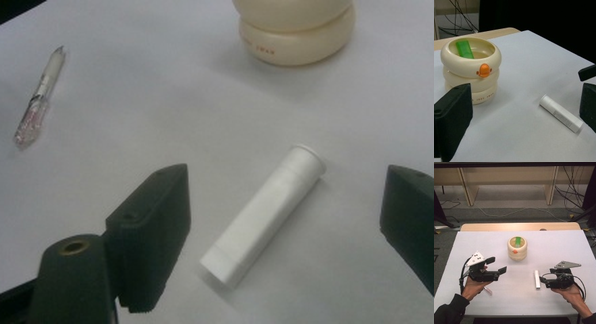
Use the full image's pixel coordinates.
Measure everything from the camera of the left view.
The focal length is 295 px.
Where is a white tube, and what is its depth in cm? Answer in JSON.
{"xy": [264, 215], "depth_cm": 15.9}
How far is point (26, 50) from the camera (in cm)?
34.2
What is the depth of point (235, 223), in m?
0.16
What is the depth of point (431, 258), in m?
0.08
